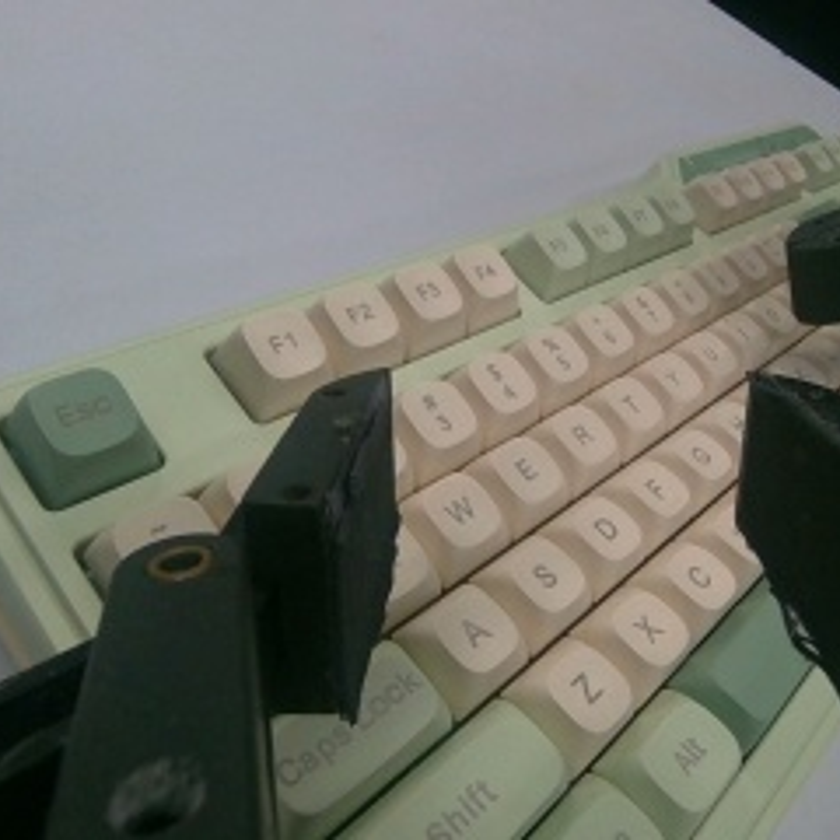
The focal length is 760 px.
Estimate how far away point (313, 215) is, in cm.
23.8
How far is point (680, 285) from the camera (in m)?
0.21
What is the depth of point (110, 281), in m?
0.19
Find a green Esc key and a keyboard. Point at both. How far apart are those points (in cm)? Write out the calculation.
Green Esc key: at (78, 435), depth ≈ 11.8 cm
Keyboard: at (600, 705), depth ≈ 12.5 cm
Difference across the image ≈ 9.3 cm
Depth difference = 12.5 - 11.8 = 0.7 cm
Total distance = √(difference across the image² + depth difference²) = √(9.3² + 0.7²) = 9.3 cm
